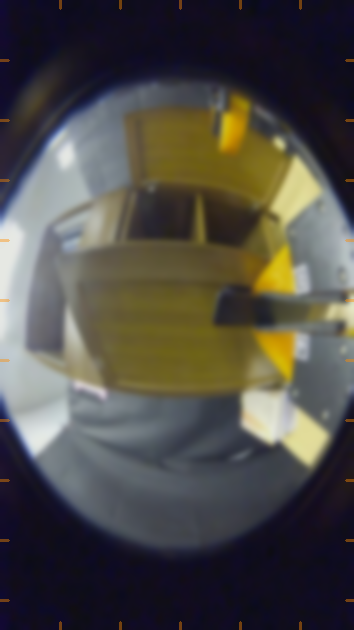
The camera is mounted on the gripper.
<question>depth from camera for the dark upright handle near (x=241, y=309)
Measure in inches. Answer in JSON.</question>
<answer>{"value_in": 4.3}</answer>
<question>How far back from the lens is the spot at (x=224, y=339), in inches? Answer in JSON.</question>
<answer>{"value_in": 5.7}</answer>
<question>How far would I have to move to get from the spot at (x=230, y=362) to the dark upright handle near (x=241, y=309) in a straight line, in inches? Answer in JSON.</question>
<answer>{"value_in": 2.9}</answer>
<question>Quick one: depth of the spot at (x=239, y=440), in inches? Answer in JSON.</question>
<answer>{"value_in": 16.2}</answer>
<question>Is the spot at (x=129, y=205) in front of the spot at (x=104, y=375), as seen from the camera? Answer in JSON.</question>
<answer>{"value": false}</answer>
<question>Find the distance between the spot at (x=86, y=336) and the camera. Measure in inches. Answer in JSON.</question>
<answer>{"value_in": 5.4}</answer>
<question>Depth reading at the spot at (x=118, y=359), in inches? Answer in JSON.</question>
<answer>{"value_in": 5.9}</answer>
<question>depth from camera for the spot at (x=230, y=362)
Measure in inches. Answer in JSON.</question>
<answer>{"value_in": 6.2}</answer>
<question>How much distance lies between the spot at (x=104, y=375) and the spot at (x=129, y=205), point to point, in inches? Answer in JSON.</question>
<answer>{"value_in": 10.0}</answer>
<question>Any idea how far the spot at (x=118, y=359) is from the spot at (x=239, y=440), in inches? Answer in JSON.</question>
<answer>{"value_in": 23.8}</answer>
